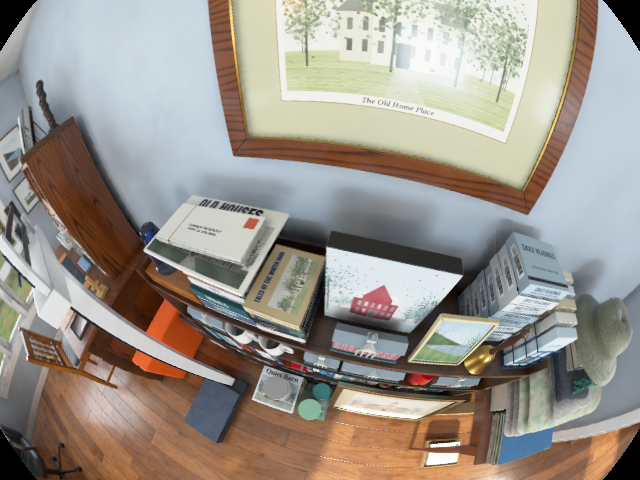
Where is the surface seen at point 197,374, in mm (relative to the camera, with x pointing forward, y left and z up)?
(789, 562, -617)

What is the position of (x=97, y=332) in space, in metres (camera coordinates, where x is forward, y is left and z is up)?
(0.657, 1.126, -0.468)

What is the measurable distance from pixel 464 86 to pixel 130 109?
816mm

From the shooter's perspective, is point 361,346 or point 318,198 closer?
point 361,346

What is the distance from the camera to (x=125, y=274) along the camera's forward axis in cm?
83.5

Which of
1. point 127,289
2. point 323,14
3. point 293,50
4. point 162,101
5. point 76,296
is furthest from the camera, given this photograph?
point 127,289

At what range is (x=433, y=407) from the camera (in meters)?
0.800

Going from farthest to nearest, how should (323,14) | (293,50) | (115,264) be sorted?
1. (115,264)
2. (293,50)
3. (323,14)

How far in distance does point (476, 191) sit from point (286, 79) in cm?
38.2

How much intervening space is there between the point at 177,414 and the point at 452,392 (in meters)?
1.670

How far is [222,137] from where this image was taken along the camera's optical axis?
1.447 feet

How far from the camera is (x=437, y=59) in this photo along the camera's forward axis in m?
0.211

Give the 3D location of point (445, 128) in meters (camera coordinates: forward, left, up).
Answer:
(0.284, -0.198, 0.176)

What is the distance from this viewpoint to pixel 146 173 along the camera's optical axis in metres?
0.610

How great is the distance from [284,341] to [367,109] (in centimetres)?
50.1

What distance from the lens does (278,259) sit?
0.463 metres

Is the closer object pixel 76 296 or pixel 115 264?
pixel 76 296

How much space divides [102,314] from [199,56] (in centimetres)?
64.9

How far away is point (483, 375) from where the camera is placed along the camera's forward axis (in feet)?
1.262

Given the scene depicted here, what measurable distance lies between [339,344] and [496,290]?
14.06 inches

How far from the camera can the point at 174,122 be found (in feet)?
1.415

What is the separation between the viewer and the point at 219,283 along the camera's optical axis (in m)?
0.315

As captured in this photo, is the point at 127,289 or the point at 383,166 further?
the point at 127,289
